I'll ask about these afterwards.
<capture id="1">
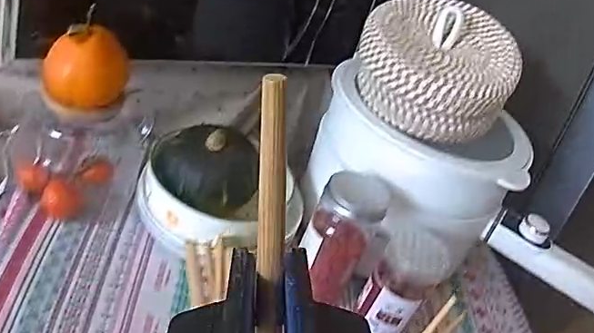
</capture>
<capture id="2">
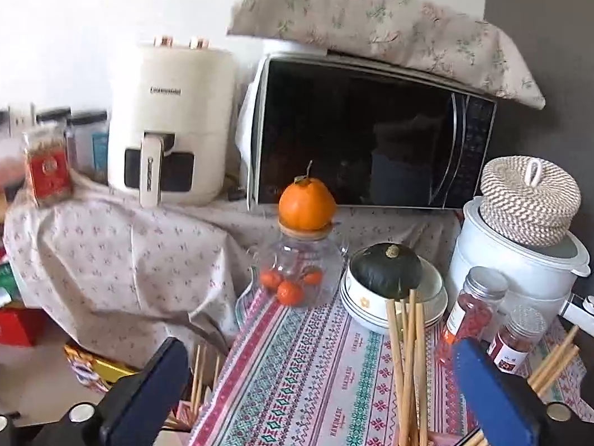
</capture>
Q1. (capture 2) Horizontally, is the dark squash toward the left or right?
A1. right

